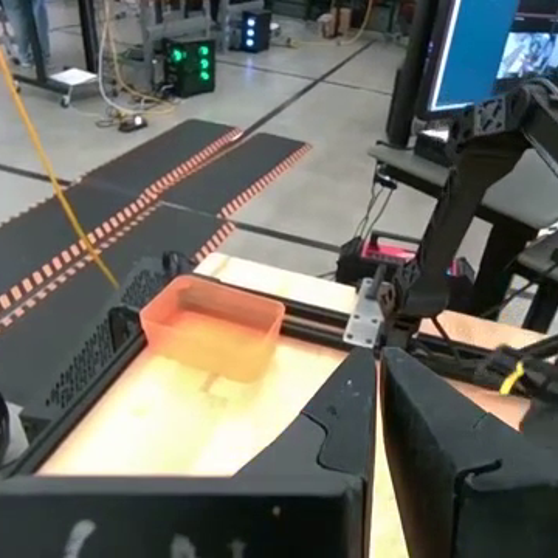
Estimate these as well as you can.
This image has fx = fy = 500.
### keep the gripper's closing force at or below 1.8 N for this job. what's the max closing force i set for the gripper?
1.8 N

### will need to grip the orange bin located at (214, 326), how wide is it
Tell me briefly.
I'd put it at 0.134 m.

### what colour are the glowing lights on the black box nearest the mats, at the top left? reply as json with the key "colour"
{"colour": "green"}

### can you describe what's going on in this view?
a dark gripper points out over a pale wooden work surface with a translucent container on it and a black robot arm to the right. behind it is a workshop-like space with a grey floor, dark mats with striped edges, cables and some equipment with glowing lights. part of a screen shows at the top right.

### How far from the camera would you say the orange bin located at (214, 326) is? Tell me briefly.
Around 0.794 m.

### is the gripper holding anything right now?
no, nothing visible

### Need the orange bin located at (214, 326)'s length. Tell me briefly.
Looks like 0.197 m.

